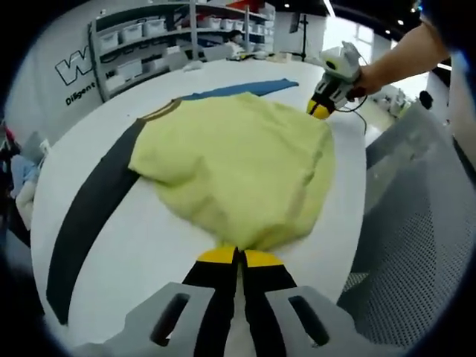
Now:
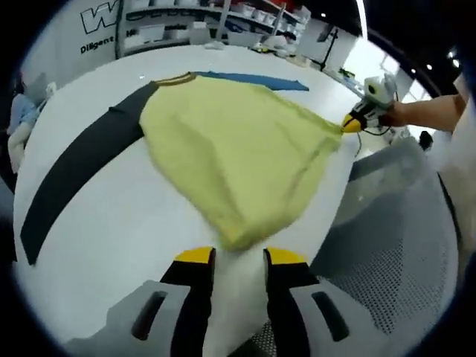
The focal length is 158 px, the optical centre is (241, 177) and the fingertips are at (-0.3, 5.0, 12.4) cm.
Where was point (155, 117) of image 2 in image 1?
[147, 153]
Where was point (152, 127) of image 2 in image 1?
[148, 164]
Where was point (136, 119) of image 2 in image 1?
[129, 160]
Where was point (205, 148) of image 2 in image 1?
[203, 172]
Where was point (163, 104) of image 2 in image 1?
[153, 139]
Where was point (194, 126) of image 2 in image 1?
[187, 153]
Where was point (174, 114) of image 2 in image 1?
[165, 146]
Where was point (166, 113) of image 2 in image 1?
[157, 147]
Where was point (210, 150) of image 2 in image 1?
[208, 173]
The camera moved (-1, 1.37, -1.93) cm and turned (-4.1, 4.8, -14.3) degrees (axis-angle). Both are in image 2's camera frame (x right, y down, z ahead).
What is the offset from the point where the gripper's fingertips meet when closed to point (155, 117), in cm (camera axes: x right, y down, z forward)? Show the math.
Same point in image 1: (147, 153)
Lens distortion: too large to triangulate
Depth by eye ~ 21.7 cm
Right of the camera ~ -14.1 cm
Down from the camera ~ -9.9 cm
Offset = (right, down, depth) - fingertips = (-14.1, -9.9, 21.7) - (-0.3, 5.0, 12.4) = (-13.8, -14.9, 9.3) cm
Would closing now pinch that exact spot? no
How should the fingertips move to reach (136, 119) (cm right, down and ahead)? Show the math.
Same point in image 1: (129, 160)
Lens distortion: too large to triangulate
Depth by eye ~ 20.8 cm
Right of the camera ~ -17.5 cm
Down from the camera ~ -9.7 cm
Offset = (right, down, depth) - fingertips = (-17.5, -9.7, 20.8) - (-0.3, 5.0, 12.4) = (-17.2, -14.7, 8.4) cm
Would closing now pinch that exact spot? no
